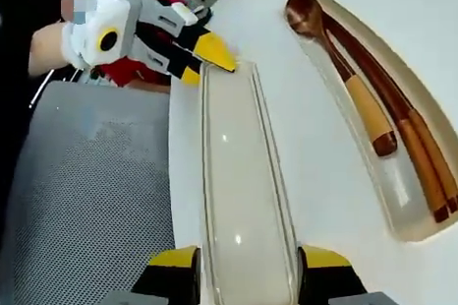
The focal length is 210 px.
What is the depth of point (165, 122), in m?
0.341
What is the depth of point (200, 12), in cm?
36.6
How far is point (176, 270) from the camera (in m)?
0.080
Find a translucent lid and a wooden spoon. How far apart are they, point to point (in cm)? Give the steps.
Translucent lid: pixel (250, 250), depth: about 11.9 cm
Wooden spoon: pixel (305, 14), depth: about 15.9 cm
Gap across the image: about 20.2 cm
Depth gap = 15.9 - 11.9 = 4.0 cm
Straight-line distance = sqrt(gap across the image^2 + depth gap^2) = sqrt(20.2^2 + 4.0^2) = 20.6 cm
